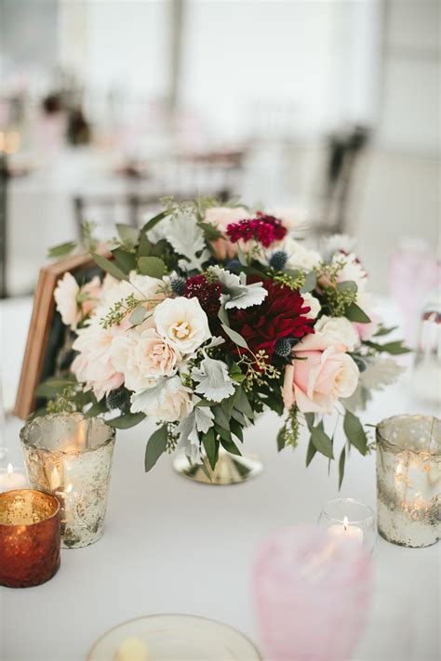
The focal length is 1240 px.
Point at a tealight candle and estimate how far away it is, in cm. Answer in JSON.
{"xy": [349, 521], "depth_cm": 109.8}
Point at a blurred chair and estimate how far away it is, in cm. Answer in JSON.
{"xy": [339, 179], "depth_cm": 433.8}
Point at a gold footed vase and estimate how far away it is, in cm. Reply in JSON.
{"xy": [221, 469], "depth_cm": 129.3}
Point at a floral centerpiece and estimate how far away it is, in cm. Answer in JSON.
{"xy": [221, 334], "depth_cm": 115.1}
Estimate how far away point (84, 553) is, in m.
1.14
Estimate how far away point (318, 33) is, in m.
5.43
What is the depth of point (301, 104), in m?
5.52
